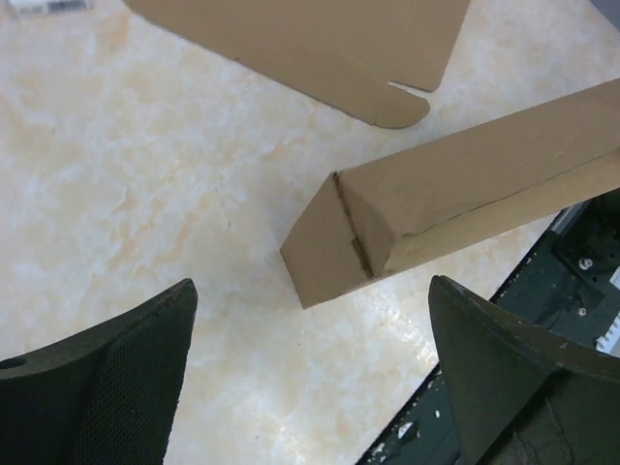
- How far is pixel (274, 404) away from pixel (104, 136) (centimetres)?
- 28.5 cm
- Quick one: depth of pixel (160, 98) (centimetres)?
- 40.3 cm
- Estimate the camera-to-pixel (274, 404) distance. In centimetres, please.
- 35.9 cm
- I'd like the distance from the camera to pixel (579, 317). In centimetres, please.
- 43.6 cm
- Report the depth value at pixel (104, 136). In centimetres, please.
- 38.3 cm
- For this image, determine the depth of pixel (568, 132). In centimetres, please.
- 23.5 cm
